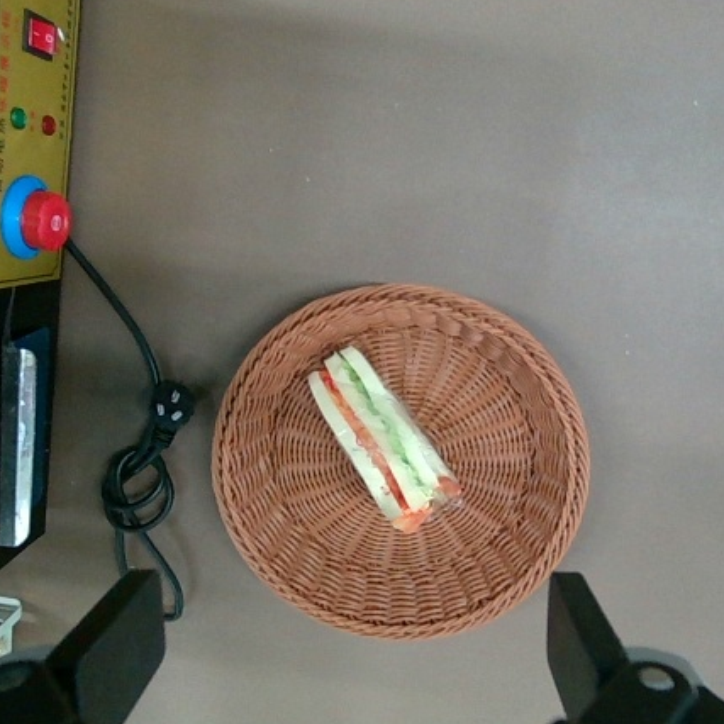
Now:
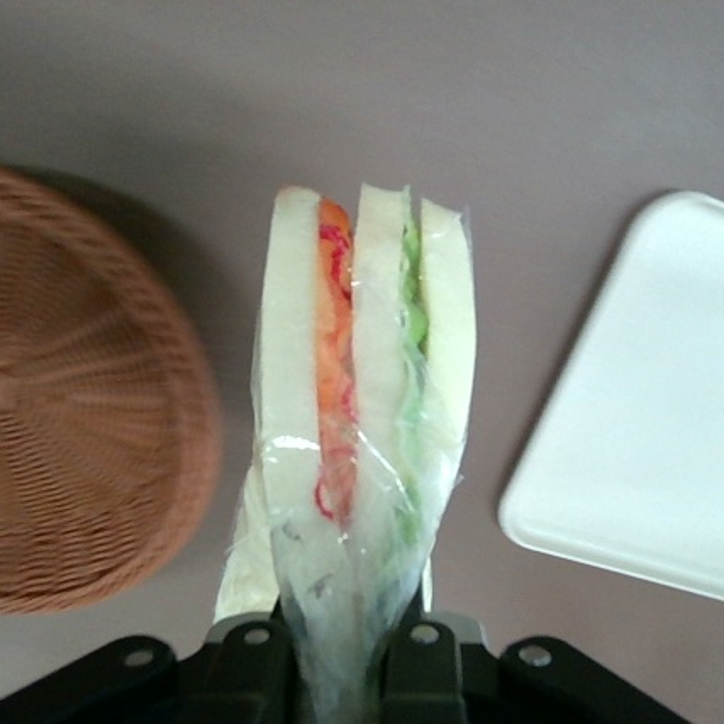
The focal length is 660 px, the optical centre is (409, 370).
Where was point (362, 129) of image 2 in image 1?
[671, 242]
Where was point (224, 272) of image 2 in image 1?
[570, 354]
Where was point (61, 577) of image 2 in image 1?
[451, 606]
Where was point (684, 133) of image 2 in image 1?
out of view
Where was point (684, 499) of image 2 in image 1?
out of view
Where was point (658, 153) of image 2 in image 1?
out of view
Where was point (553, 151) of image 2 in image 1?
out of view
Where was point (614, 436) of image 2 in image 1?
out of view
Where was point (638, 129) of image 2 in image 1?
out of view
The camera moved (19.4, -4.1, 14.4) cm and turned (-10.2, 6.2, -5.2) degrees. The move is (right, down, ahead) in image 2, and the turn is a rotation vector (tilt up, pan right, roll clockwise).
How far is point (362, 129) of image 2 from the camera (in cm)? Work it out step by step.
Match in image 1: (671, 242)
Lens distortion: small
Without the rotation = (671, 242) rotated by (10.2, -6.2, 5.2) degrees = (618, 144)
Parallax in x = 618 - 362 = 256 px
Pixels from centre = 618 - 409 = 209 px
Depth = (focal length · move right - pixels from centre · move ahead) / parallax = (660 · 19.4 - 209 · 14.4) / 256 = (12804 - 3009.6) / 256 = 9794.4 / 256 = 38.3 cm
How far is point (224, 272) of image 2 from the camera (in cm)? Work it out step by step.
Match in image 1: (570, 354)
Lens distortion: small
Without the rotation = (570, 354) rotated by (10.2, -6.2, 5.2) degrees = (504, 248)
Parallax in x = 504 - 224 = 280 px
Pixels from centre = 504 - 409 = 95 px
Depth = (focal length · move right - pixels from centre · move ahead) / parallax = (660 · 19.4 - 95 · 14.4) / 280 = (12804 - 1368) / 280 = 11436 / 280 = 40.8 cm
